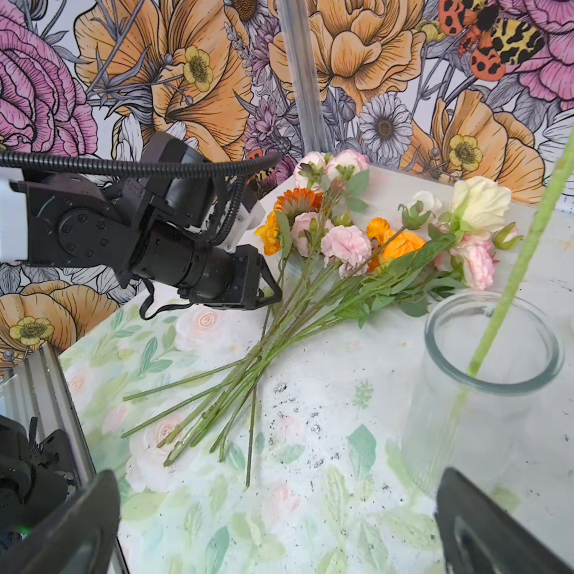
Suppose a coordinate system puts the vase at a higher x than the pink flower at pixel (345, 244). Toward which image side, right or left, does x increase?
right
Someone behind the camera has a finger on the pink flower at pixel (345, 244). Should I tell them to slide it right or left to reach the vase?
right
